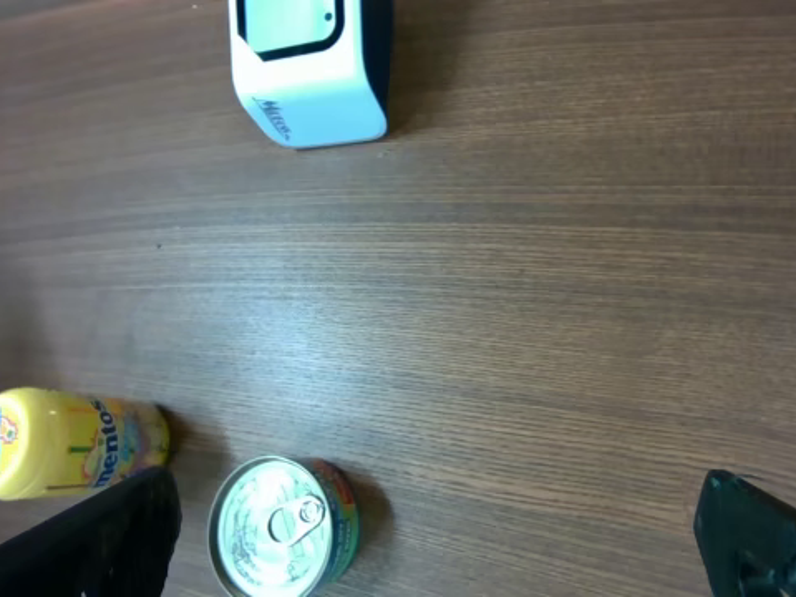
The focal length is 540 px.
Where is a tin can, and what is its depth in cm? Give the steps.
Position in the image: (282, 528)
Edge pixels: (209, 526), (359, 526)
Apparent size = 359 − 209 = 150 px
True size ≈ 8.0 cm
Distance = focal length × true size / apparent size = 540 × 8.0 / 150 = 28.8 cm
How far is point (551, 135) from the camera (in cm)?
31.8
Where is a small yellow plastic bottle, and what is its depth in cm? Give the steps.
Position in the image: (53, 441)
Edge pixels: (64, 393), (64, 493)
Apparent size = 493 − 393 = 100 px
True size ≈ 5.2 cm
Distance = focal length × true size / apparent size = 540 × 5.2 / 100 = 28.1 cm
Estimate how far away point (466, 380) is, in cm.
29.6
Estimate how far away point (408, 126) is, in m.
0.353
